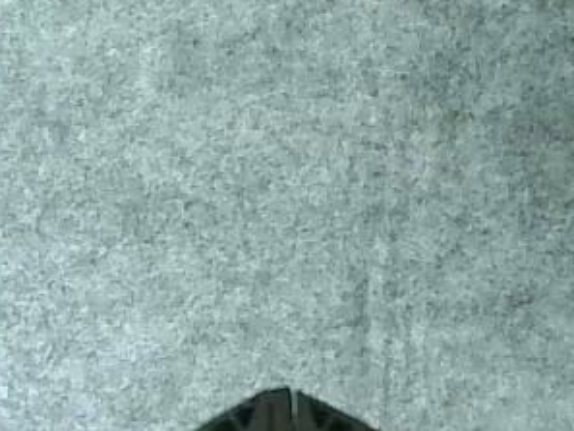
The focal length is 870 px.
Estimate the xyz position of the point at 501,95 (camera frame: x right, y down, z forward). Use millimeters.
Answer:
(56, -31, 226)

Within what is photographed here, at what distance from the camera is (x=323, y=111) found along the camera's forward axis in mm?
235

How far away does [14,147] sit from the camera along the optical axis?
254mm

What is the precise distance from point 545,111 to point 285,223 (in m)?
0.075

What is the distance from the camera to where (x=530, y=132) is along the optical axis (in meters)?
0.225

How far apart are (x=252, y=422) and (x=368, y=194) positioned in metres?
0.117

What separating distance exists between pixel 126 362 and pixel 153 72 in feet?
0.266

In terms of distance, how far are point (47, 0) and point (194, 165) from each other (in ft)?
0.200

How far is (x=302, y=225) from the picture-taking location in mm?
237

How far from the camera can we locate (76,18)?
249mm

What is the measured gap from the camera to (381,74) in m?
0.232

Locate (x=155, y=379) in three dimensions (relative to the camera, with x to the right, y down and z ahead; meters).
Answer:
(-0.037, 0.046, 0.247)

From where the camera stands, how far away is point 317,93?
0.236 metres

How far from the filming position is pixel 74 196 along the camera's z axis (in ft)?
0.822

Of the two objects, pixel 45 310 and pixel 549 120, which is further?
pixel 45 310

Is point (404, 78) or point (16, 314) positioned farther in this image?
point (16, 314)

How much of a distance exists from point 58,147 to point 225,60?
5.3cm

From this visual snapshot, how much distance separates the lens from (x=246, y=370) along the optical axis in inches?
9.49

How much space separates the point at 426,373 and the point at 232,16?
0.359 ft

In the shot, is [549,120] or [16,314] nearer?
[549,120]

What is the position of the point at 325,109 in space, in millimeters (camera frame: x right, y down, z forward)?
(10, -28, 235)
